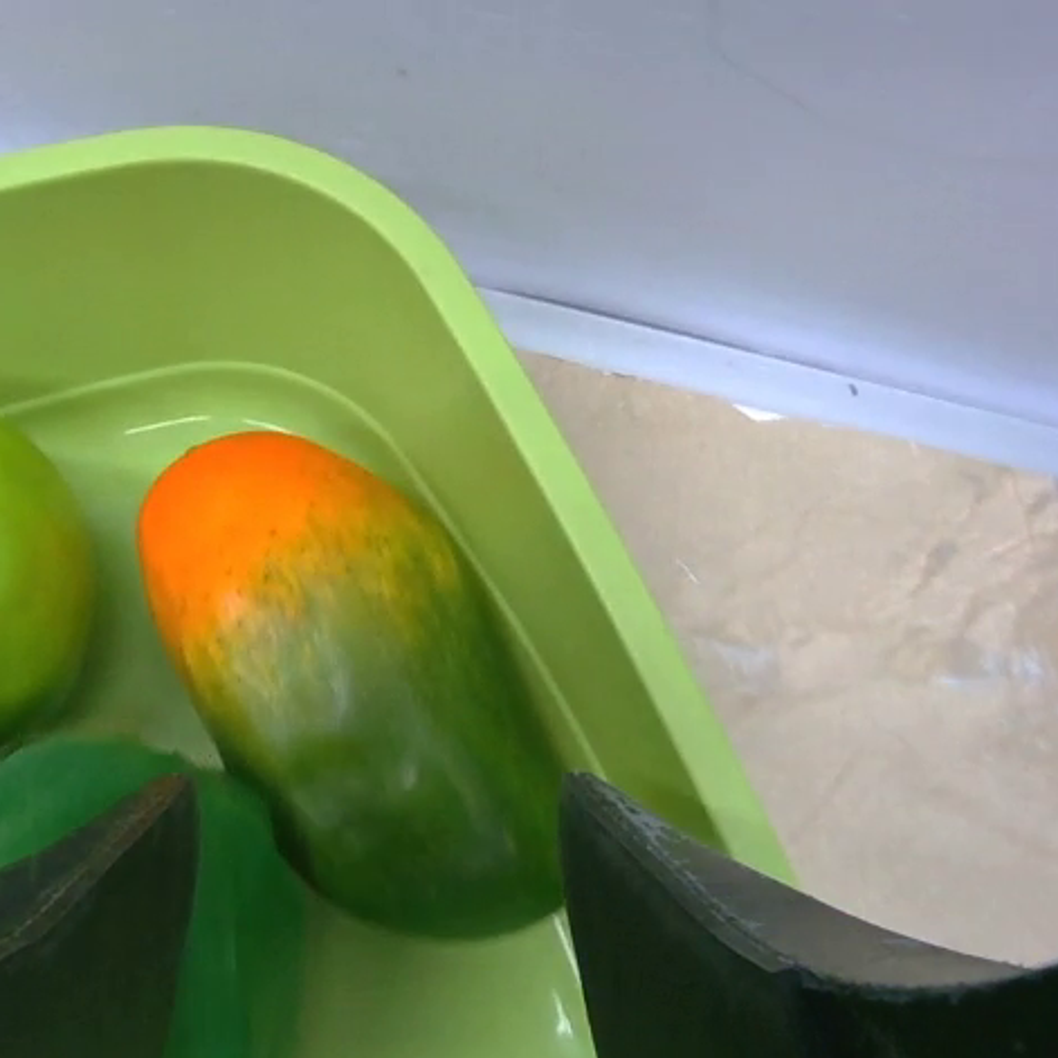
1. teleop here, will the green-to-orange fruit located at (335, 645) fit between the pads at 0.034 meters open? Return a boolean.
false
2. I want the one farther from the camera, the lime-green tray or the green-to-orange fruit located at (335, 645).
lime-green tray
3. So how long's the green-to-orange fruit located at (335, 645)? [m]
0.109
